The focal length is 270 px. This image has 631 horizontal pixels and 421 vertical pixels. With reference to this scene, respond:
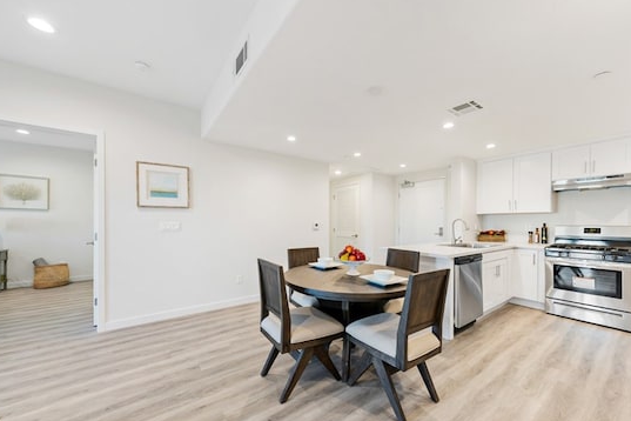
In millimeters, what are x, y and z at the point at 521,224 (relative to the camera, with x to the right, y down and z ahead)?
(3332, 233, 4239)

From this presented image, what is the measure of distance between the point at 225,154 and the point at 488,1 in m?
3.30

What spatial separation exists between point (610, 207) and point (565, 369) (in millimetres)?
2697

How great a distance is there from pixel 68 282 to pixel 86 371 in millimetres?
4214

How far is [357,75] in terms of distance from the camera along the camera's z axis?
2.07 meters

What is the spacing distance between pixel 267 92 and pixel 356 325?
6.59ft

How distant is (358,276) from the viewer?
2.14 meters

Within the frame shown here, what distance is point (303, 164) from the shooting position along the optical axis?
4665 millimetres

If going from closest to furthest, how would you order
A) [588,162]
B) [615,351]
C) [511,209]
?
1. [615,351]
2. [588,162]
3. [511,209]

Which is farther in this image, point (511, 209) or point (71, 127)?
point (511, 209)

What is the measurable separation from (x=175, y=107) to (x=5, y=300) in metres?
3.96

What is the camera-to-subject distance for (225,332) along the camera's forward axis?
290cm

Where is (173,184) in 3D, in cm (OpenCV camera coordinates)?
(-178, -32, 346)

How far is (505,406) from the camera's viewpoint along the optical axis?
1.66m

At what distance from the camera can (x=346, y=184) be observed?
6391 mm

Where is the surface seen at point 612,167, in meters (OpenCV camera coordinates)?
(3.70, -0.52, 3.26)

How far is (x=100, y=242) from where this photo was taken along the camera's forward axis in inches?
118

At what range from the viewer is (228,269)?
12.6 ft

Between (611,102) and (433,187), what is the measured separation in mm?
3054

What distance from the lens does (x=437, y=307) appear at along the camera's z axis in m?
1.69

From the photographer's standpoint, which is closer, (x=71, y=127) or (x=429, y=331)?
(x=429, y=331)

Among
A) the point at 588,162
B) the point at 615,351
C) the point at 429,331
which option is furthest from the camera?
the point at 588,162

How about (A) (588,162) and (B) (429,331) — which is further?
(A) (588,162)
